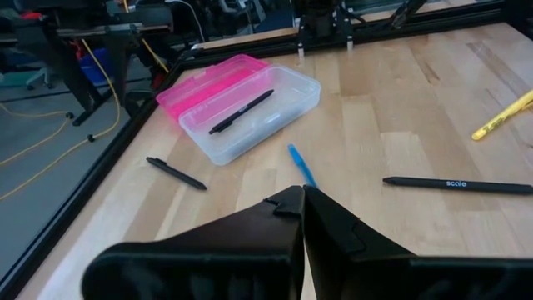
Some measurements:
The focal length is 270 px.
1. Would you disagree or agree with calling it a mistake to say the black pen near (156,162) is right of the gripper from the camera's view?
agree
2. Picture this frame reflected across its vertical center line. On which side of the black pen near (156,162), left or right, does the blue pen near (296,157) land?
left
